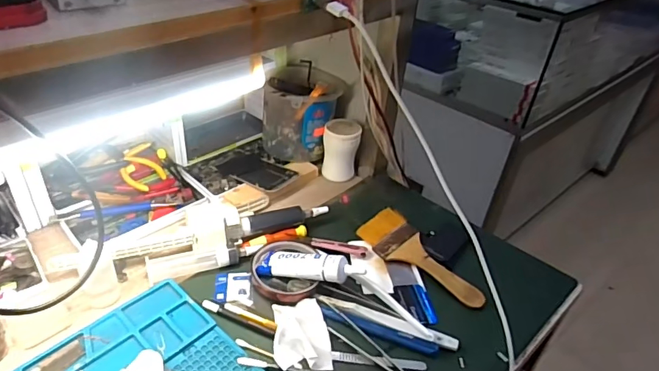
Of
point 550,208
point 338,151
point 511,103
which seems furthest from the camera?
point 550,208

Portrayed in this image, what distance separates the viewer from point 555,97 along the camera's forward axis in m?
1.26

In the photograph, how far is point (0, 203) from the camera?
0.60 m

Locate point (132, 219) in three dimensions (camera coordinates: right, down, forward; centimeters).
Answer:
(-26.3, 4.6, 59.7)

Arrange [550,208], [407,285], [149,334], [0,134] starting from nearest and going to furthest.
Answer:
[0,134] < [149,334] < [407,285] < [550,208]

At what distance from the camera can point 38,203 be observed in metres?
0.55

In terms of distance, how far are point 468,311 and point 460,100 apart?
2.840 feet

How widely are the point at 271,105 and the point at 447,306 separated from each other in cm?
37.1

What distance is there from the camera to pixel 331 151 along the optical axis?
69.7 cm

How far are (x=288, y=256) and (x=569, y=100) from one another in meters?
1.11

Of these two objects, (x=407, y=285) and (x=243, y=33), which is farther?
(x=407, y=285)

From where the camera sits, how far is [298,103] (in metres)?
0.66

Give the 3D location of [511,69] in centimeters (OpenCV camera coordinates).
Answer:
(44.1, -28.3, 118.9)

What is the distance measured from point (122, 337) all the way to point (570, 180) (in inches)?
88.37

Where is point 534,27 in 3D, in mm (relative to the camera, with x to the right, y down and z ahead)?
(464, -361, 1117)

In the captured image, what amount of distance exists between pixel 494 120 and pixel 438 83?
0.20m

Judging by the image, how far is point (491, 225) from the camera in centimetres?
135.5

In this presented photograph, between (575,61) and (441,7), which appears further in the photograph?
(441,7)

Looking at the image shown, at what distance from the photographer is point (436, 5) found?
1.83 m

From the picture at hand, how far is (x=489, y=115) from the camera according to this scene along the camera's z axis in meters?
1.24

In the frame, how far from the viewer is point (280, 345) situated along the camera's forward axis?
458mm

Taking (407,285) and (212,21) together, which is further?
(407,285)

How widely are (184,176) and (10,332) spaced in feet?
0.98
